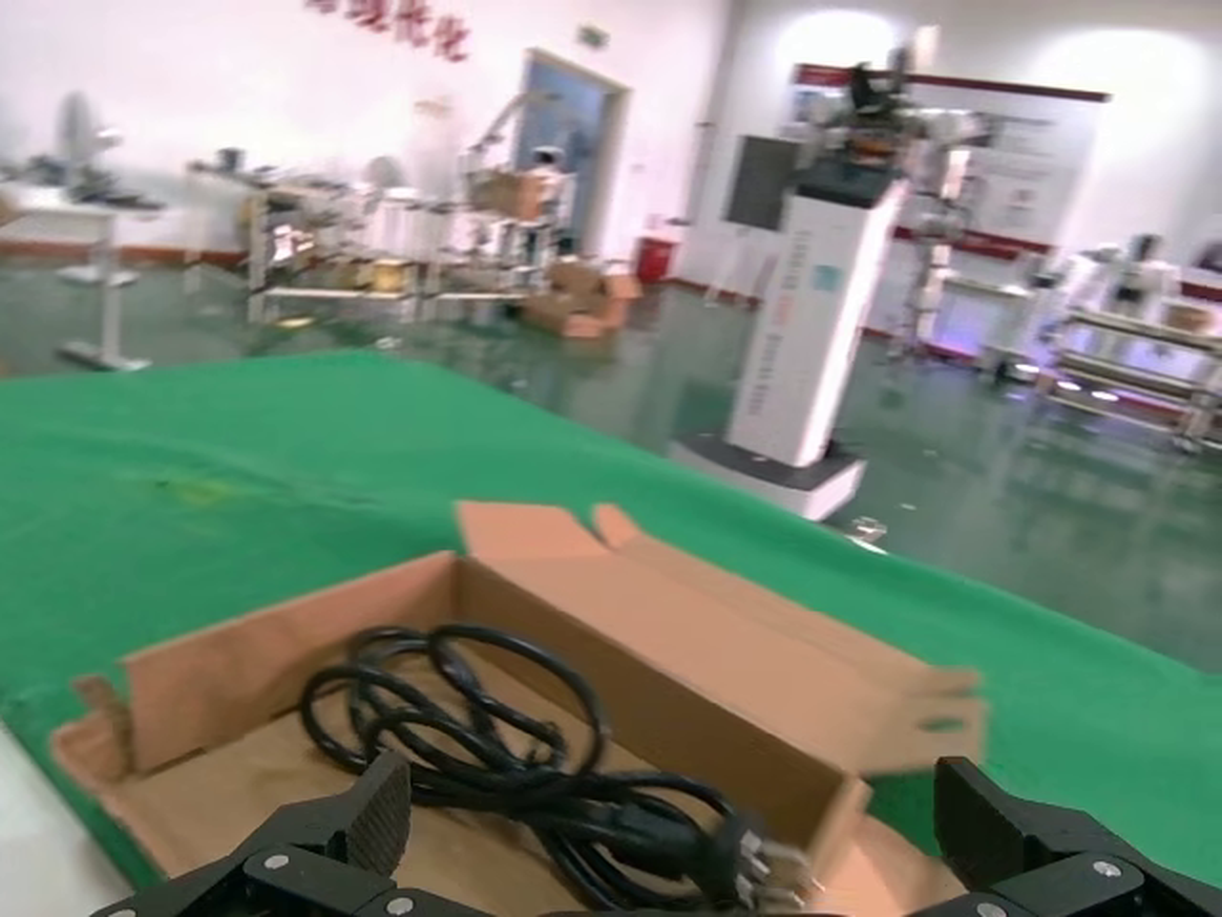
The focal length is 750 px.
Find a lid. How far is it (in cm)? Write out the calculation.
Pixel: (860, 705)
Endpoints: (458, 513), (978, 754)
Span in pixels = sqrt((978 - 458)**2 + (754 - 513)**2) = 573 px
Physical span ~ 30.6 cm
Distance = focal length * physical span / span in pixels = 750 * 30.6 / 573 = 40.1 cm
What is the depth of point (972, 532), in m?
2.930
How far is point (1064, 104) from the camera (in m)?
5.269
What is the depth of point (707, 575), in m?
0.570
